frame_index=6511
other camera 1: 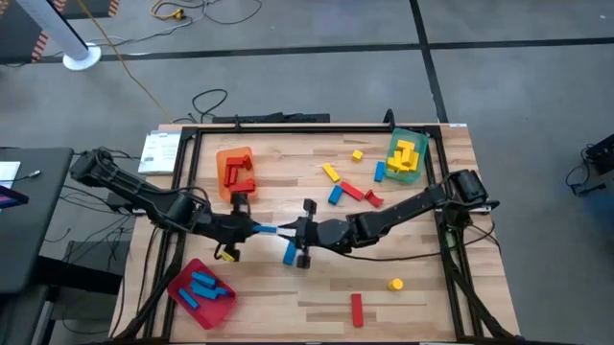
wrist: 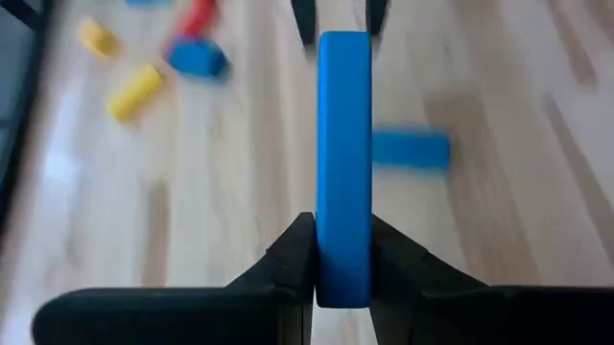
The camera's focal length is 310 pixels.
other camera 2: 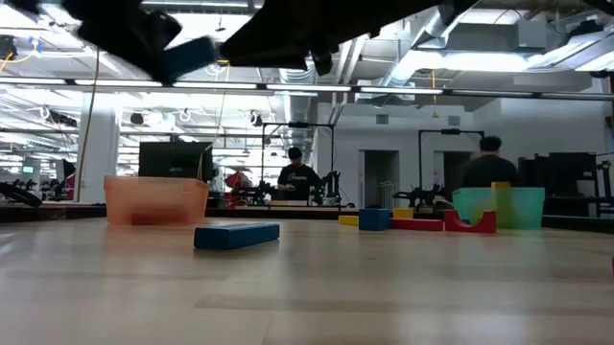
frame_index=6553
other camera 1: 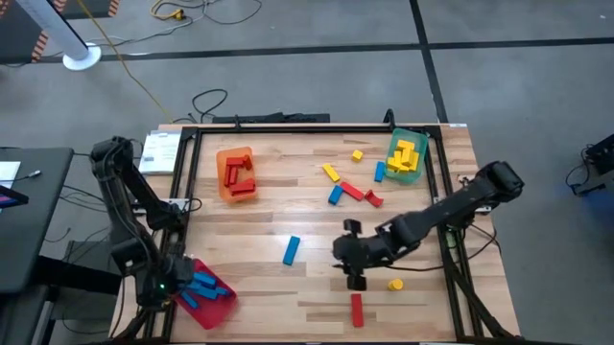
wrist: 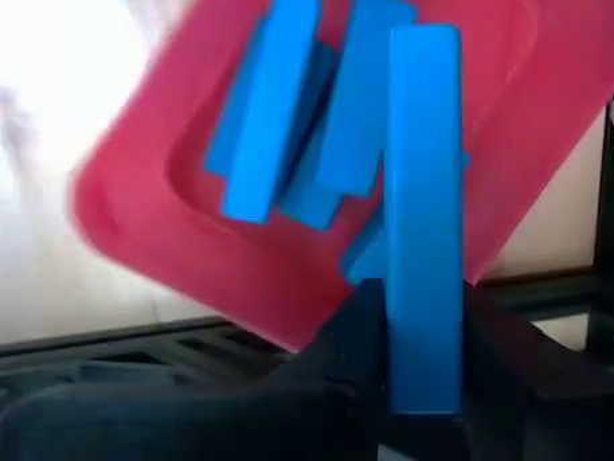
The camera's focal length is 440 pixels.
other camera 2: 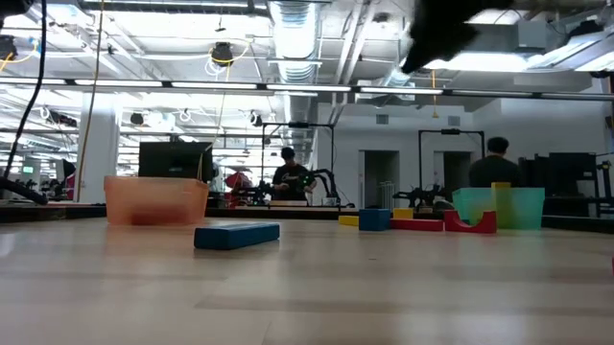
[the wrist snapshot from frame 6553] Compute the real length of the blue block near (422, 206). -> 7.4 cm
